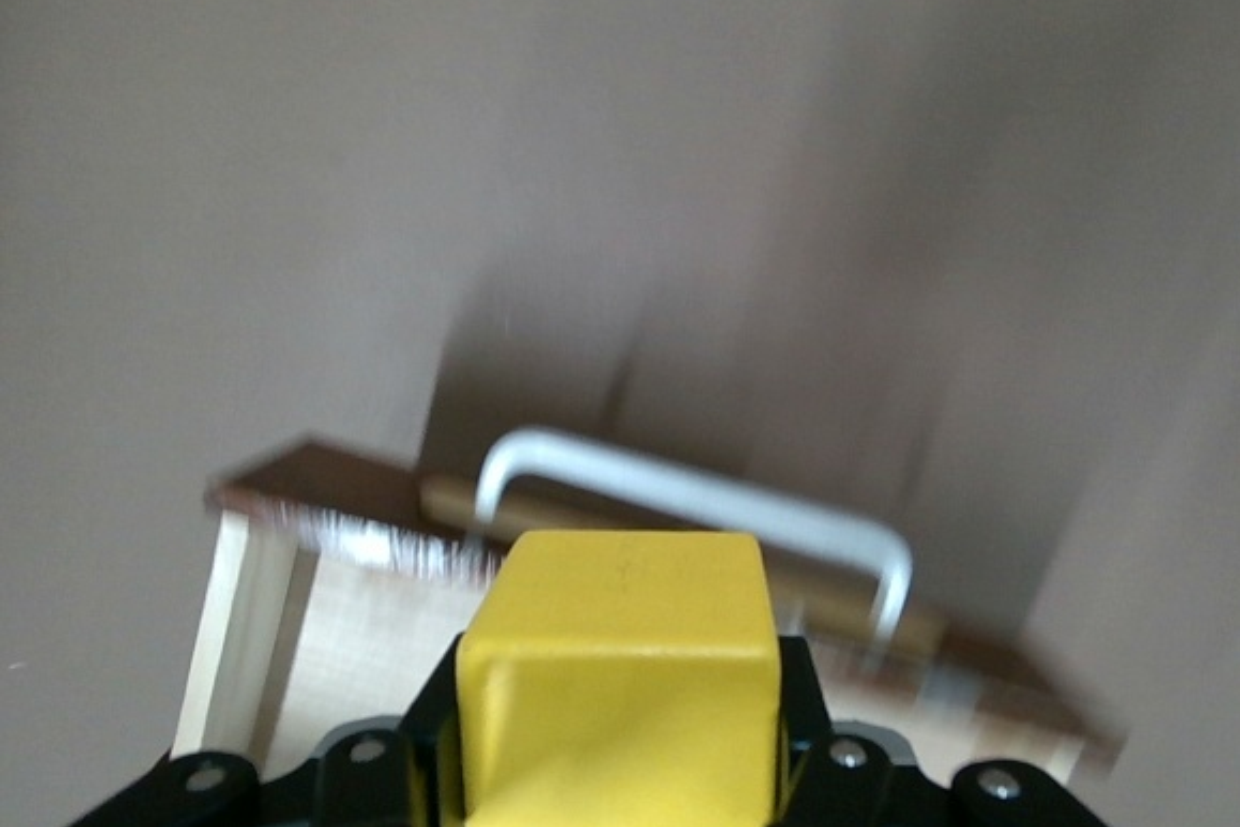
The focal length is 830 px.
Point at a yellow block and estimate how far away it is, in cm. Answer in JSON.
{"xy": [615, 656], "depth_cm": 13.3}
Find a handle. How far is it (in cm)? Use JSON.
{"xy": [836, 536], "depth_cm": 30.9}
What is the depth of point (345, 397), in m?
0.456
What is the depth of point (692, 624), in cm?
14.0
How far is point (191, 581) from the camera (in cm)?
47.8
